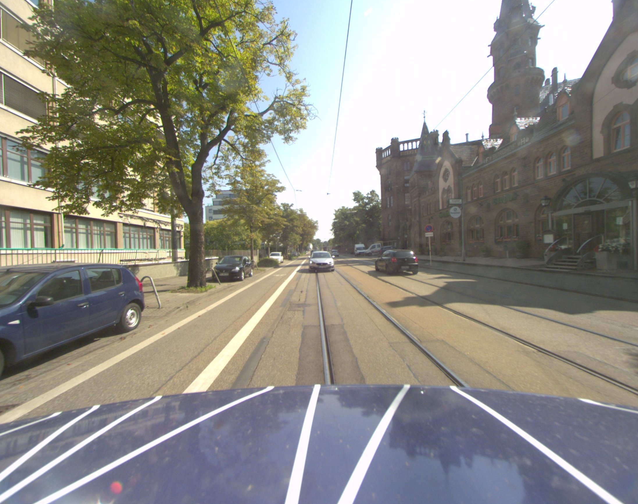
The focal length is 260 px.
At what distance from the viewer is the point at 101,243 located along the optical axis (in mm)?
22745

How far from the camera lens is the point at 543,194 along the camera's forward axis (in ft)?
57.1

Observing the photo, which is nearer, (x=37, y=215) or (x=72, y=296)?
(x=72, y=296)

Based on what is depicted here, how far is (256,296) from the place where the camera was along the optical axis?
33.1ft

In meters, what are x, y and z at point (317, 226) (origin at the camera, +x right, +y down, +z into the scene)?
(-0.26, -7.50, 78.16)

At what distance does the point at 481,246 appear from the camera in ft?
78.9

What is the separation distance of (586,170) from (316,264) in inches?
622

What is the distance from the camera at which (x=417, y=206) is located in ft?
125

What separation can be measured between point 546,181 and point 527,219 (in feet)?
9.20

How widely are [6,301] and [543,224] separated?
24.5m

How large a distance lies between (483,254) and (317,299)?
19.8m

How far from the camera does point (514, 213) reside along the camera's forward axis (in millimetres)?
20262

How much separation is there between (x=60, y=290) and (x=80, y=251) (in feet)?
68.4

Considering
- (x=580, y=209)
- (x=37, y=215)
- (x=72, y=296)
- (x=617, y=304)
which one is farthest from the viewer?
(x=37, y=215)

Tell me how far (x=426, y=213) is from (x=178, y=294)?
33.0 metres

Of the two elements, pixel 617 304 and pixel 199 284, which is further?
pixel 199 284

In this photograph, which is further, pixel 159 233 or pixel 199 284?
pixel 159 233

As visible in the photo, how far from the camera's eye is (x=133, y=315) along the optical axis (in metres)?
5.83

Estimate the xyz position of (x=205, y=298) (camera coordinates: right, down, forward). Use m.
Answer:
(-4.09, 1.68, 9.55)

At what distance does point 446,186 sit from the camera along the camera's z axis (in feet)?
96.8

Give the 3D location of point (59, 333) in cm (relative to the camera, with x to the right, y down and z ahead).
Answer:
(-405, 127, 411)

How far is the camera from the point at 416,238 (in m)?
39.5

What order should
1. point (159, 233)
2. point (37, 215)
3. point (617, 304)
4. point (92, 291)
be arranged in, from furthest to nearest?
point (159, 233), point (37, 215), point (617, 304), point (92, 291)
